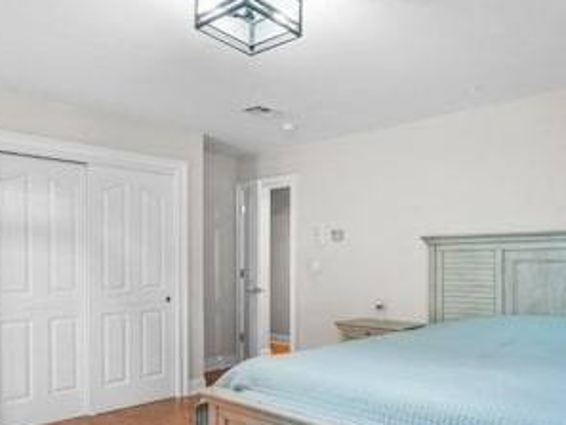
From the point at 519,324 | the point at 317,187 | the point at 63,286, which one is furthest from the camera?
the point at 317,187

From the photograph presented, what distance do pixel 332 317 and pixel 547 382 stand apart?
2.95 metres

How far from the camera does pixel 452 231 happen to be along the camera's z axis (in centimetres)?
393

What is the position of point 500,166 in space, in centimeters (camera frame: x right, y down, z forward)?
(162, -33, 369)

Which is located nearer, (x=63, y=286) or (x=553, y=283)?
(x=553, y=283)

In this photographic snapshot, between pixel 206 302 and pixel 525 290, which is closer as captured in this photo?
pixel 525 290

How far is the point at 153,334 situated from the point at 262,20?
3027 mm

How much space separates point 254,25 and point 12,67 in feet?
5.98

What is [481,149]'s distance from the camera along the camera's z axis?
382 centimetres

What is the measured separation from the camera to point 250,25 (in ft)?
7.67

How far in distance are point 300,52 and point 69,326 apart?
8.83ft

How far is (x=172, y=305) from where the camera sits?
4.58 m

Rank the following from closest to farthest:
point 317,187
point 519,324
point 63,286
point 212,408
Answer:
point 212,408
point 519,324
point 63,286
point 317,187

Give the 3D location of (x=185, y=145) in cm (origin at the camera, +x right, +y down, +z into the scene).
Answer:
(-82, -57, 471)

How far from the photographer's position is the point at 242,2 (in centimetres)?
204

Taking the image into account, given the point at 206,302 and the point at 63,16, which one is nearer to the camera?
the point at 63,16

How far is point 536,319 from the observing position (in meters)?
3.02

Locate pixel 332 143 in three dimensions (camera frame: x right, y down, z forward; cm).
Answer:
(50, -64, 494)

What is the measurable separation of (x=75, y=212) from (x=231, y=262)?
6.67 feet

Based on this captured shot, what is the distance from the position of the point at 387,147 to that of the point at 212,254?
2.29 m

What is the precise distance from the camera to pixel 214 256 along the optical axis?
567 centimetres

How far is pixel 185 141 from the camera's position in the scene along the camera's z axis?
4719mm

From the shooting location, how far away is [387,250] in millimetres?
4381
